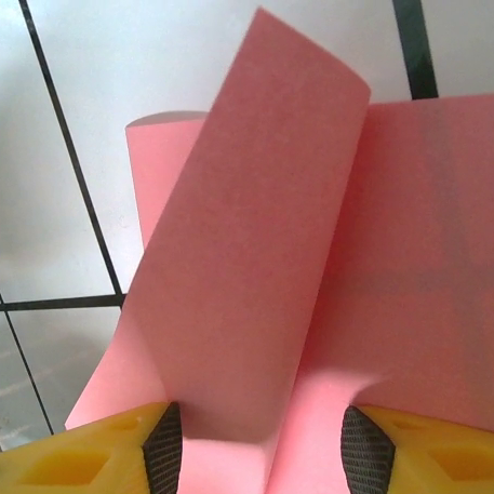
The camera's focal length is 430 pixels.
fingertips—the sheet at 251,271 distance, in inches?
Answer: ~1.5 in.
